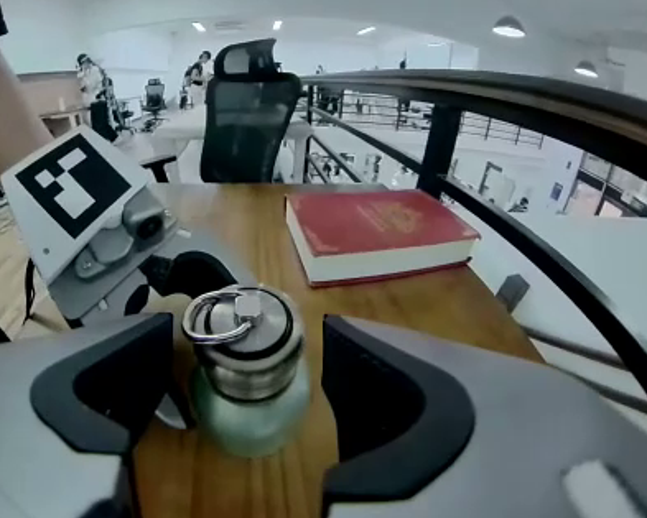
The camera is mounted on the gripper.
By what amount is the point at 188,188 deeper than the point at 311,254?
6.8 in
Is the camera more than 9 in away from the point at 228,242? Yes or no?
Yes
Does the camera see the point at 259,12 at a greater distance than the point at 293,344? Yes or no?
Yes
i need the depth for the point at 76,247
3.3 in
Range to the point at 232,359?
3.7 in
